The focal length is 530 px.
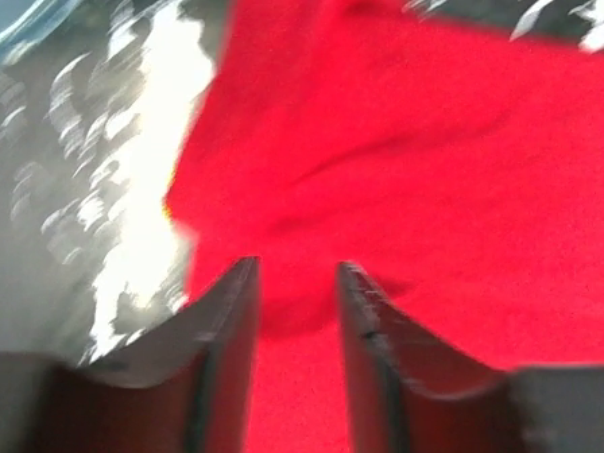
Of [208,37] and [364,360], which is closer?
[364,360]

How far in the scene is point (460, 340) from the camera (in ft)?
0.901

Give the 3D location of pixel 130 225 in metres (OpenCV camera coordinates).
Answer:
(-0.080, 0.000, 0.245)

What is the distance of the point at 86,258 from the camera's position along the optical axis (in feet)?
0.821

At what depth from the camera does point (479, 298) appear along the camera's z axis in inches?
10.42

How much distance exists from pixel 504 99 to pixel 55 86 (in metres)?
0.195

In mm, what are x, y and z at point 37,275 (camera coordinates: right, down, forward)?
(-127, 24, 252)

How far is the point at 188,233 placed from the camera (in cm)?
24.7

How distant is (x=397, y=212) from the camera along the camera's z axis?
24.5 cm

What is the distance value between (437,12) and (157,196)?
0.482 ft

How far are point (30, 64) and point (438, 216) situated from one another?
192 mm

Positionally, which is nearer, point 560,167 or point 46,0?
point 46,0

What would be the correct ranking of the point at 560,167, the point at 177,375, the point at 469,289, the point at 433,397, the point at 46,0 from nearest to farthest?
the point at 433,397 → the point at 177,375 → the point at 46,0 → the point at 560,167 → the point at 469,289

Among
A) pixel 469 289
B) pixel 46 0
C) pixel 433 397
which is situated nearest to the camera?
pixel 433 397

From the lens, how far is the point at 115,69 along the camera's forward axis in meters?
0.219

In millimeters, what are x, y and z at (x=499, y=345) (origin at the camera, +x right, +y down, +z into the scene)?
(103, 62, 276)

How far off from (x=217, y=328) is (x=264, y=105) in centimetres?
15.1

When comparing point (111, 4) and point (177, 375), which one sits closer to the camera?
point (177, 375)

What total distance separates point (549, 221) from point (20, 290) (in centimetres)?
25.7

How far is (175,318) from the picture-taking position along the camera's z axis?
0.319 feet

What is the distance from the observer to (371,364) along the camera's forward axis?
0.080 meters

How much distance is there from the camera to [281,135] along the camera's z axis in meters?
0.231

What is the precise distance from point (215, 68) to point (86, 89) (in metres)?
0.056
